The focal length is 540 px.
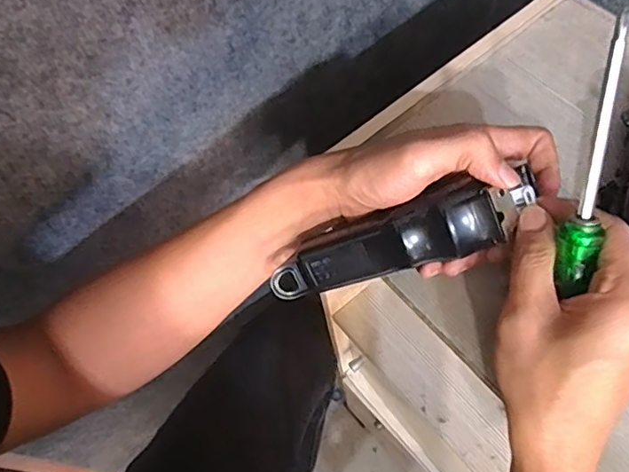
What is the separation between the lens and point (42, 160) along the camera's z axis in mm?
419

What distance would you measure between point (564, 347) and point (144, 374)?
302 mm

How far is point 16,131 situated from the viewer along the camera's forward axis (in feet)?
1.278

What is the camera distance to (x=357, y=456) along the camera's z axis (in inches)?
45.29

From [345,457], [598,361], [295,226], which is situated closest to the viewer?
[598,361]

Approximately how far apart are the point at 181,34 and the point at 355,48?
220 mm

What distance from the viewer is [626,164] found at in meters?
0.363

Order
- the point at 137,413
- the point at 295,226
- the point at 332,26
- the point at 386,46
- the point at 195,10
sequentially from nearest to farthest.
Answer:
the point at 295,226, the point at 195,10, the point at 332,26, the point at 386,46, the point at 137,413

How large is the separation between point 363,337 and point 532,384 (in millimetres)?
370

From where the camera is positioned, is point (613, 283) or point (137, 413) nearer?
point (613, 283)

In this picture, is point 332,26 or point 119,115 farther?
point 332,26

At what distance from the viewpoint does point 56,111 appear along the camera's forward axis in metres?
0.401

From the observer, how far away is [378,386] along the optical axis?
856 millimetres

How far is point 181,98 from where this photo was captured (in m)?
0.468

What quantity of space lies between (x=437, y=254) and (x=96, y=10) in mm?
277

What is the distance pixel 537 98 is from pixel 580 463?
0.916 ft

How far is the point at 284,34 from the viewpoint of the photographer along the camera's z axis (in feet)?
1.633

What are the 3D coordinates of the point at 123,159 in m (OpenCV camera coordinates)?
(-0.164, -0.066, 0.474)

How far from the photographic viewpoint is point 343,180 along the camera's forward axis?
13.31 inches

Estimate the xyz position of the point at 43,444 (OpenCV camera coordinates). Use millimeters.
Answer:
(-356, 275, 719)

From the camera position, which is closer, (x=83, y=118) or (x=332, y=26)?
(x=83, y=118)

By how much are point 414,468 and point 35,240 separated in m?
0.907

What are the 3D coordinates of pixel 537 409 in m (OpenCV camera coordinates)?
(0.112, 0.087, 0.268)
